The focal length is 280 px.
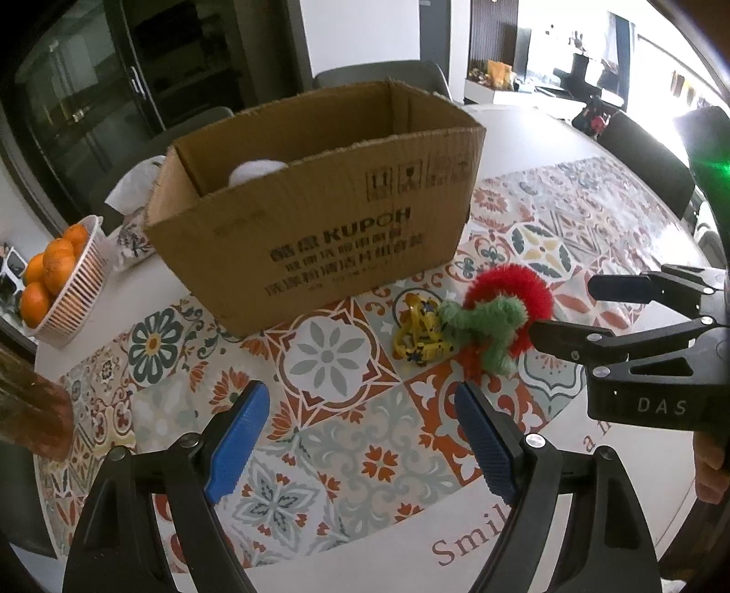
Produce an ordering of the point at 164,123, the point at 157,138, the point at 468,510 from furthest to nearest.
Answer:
the point at 164,123
the point at 157,138
the point at 468,510

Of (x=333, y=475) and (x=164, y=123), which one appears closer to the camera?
(x=333, y=475)

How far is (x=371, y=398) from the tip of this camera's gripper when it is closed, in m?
0.094

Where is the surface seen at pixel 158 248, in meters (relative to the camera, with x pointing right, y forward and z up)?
(-0.123, 0.134, 0.037)

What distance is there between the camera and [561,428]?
0.604ft

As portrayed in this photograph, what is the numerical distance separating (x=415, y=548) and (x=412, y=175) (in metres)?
0.267

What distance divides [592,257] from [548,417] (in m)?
0.233

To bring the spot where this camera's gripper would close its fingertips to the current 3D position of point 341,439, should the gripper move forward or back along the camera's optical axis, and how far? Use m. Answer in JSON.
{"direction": "forward", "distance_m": 0.071}

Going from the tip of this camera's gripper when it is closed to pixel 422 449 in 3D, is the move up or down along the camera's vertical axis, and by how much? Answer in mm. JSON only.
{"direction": "down", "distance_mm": 72}

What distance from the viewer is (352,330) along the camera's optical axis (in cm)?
24.9

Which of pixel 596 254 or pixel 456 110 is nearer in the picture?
pixel 456 110

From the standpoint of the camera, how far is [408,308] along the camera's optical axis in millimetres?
256

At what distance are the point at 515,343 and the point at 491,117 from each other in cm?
60.2

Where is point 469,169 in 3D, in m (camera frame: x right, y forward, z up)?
(0.077, 0.173, 0.102)

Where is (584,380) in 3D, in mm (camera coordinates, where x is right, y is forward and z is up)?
(215, 201, -68)

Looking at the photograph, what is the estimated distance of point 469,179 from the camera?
183mm

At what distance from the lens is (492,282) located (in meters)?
0.196

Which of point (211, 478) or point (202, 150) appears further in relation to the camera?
point (202, 150)

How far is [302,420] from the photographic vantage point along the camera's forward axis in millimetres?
211

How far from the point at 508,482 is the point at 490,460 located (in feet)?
0.048

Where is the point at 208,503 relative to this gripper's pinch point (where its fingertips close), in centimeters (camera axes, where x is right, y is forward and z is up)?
(-3.9, -7.9, -1.5)

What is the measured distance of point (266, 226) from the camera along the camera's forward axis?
6.23 inches

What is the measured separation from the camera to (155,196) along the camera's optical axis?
0.142 m

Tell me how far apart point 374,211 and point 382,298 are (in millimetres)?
100

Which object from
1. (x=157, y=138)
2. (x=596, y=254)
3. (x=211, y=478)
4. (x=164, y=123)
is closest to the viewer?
(x=211, y=478)

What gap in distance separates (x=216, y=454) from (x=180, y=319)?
0.260 m

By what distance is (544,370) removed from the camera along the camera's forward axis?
0.213m
